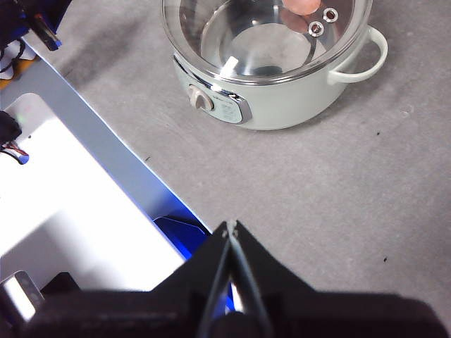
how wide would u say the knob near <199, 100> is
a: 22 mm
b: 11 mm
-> a
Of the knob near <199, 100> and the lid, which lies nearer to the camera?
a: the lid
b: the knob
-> b
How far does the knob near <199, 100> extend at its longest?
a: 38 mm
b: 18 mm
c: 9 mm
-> a
